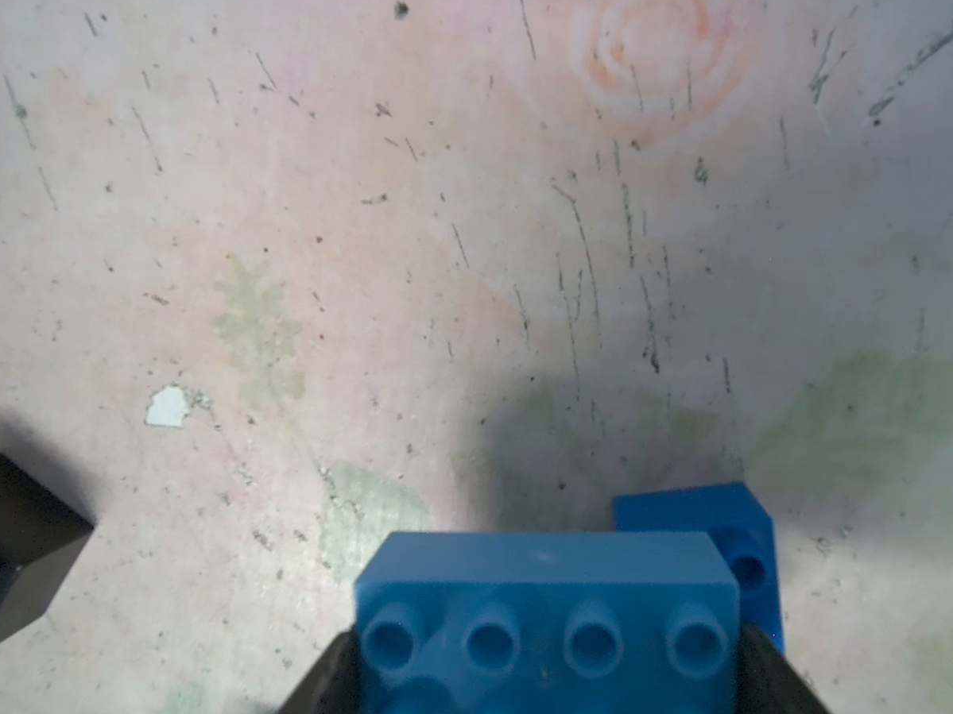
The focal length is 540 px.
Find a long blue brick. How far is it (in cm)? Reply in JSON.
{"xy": [545, 650], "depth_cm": 8.0}
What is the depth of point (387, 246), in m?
0.129
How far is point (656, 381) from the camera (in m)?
0.127
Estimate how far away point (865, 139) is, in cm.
11.7
